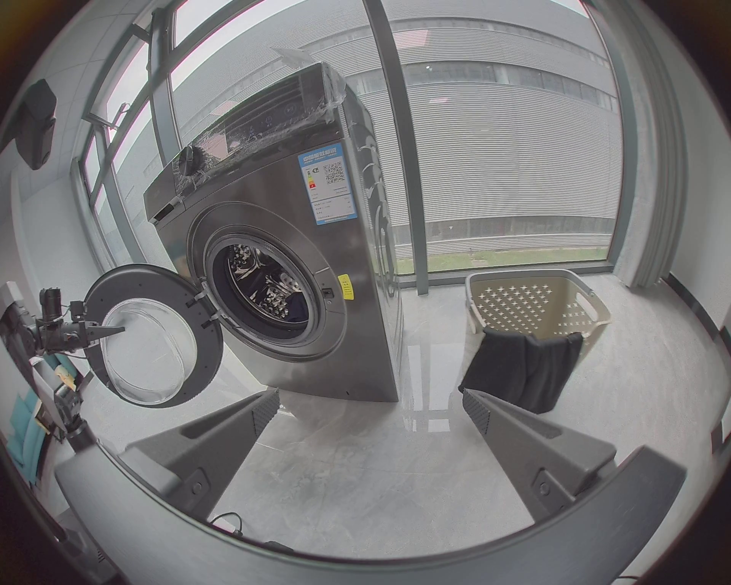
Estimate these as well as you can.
Prompt: Tell me the distance from the viewpoint to the spot at pixel 418,195.
Response: The camera is 808 mm from the spot at pixel 418,195.

Prompt: Say which is nearer to the lens: the spot at pixel 277,197 or the spot at pixel 240,394.
Response: That's the spot at pixel 277,197.

Prompt: The spot at pixel 195,322 — depth?
Response: Maybe 443 mm.

Prompt: what is distance between the spot at pixel 277,197 and the spot at pixel 434,122
Response: Roughly 906 mm.

Prompt: How far away does the spot at pixel 430,346 sit from the point where this was shot?
Response: The camera is 788 mm from the spot at pixel 430,346.

Prompt: What's the camera depth reading for the spot at pixel 240,304?
Response: 534 mm.

